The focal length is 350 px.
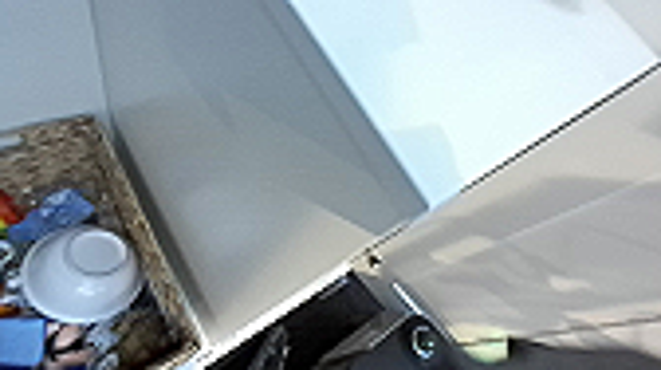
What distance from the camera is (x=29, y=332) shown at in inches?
24.09

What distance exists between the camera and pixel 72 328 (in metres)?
0.657

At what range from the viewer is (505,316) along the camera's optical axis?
69.6cm

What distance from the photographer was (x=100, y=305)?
0.642 meters

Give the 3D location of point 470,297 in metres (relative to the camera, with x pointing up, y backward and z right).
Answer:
(-0.214, -0.735, 0.301)

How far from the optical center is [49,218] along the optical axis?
27.75 inches

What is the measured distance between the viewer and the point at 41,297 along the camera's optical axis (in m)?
0.618

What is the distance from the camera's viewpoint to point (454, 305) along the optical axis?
0.782 m

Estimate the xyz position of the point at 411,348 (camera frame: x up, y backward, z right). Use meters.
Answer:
(-0.310, -0.710, 0.172)

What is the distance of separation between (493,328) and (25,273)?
2.974 feet

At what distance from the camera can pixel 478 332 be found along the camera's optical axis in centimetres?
77.2

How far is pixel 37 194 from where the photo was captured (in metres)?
0.735

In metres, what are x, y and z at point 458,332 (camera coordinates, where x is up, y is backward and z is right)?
(-0.322, -0.820, 0.309)
